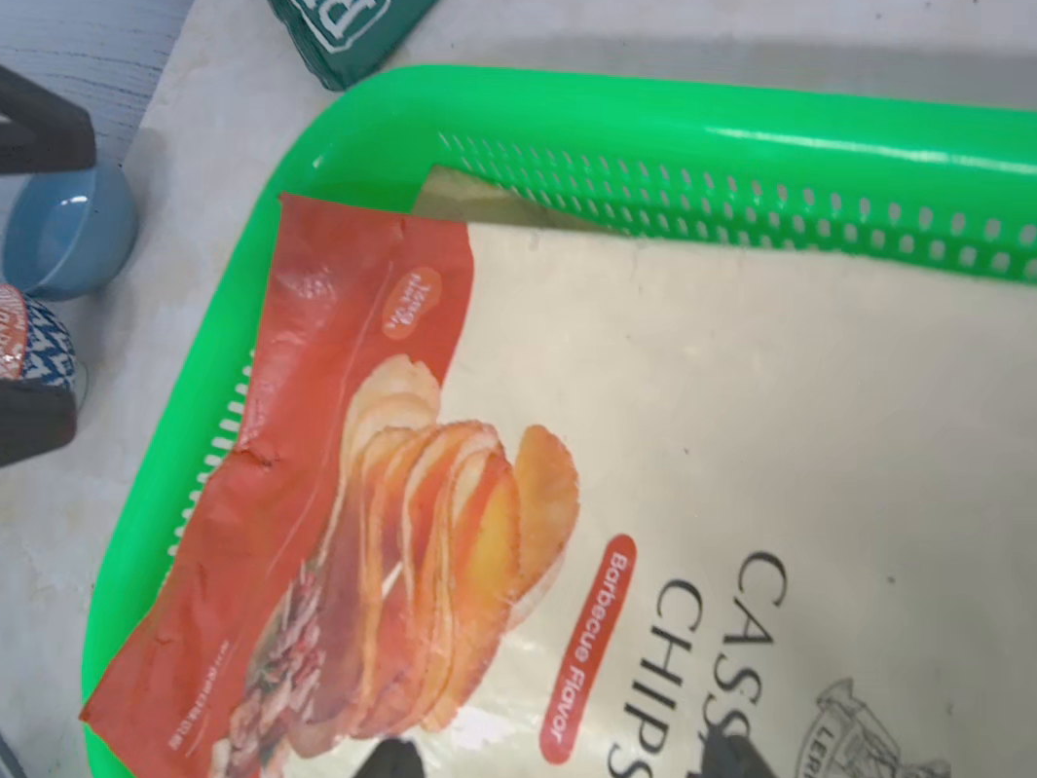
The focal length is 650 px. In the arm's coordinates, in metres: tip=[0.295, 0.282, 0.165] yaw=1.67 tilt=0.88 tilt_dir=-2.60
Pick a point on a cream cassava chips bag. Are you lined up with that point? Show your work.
Cream cassava chips bag: at (618, 494)
Spot straight below the gripper: (680, 703)
Offset right in the image ≈ -0.016 m
Offset up in the image ≈ 0.043 m
Image right, in the arm's axes = (cos(yaw), sin(yaw)) = (cos(1.67), sin(1.67)) = (-0.099, 0.995)
Image up, in the arm's axes = (-sin(yaw), cos(yaw)) = (-0.995, -0.099)
Move = offset right · image right + offset up · image up = -0.016 · (-0.099, 0.995) + 0.043 · (-0.995, -0.099) = (-0.041, -0.020) m
Target = tip + move = (0.295, 0.282) + (-0.041, -0.020) = (0.254, 0.262) m
Length of the move = √((-0.041)² + (-0.020)²) = 0.046 m
Lined up (within 0.02 m)? 0.046 ≥ 0.02, so no
